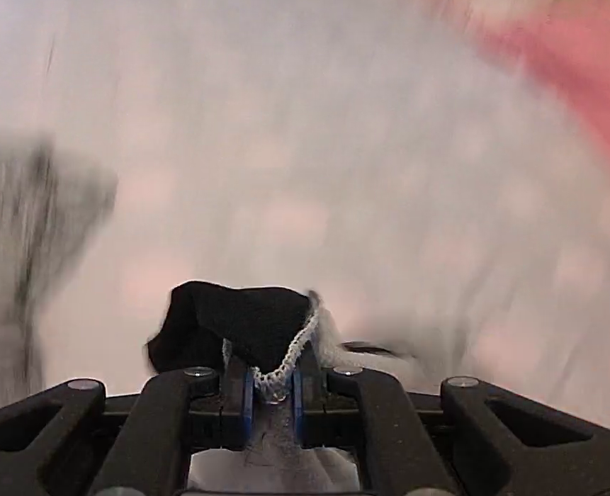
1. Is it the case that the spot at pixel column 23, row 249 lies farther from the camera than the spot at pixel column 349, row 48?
No.
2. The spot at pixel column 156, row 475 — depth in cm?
6.6
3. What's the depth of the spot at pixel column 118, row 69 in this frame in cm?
76.5
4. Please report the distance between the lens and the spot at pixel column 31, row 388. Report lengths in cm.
31.4
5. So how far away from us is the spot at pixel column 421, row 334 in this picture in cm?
46.3
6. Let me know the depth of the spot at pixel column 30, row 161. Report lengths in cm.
47.6
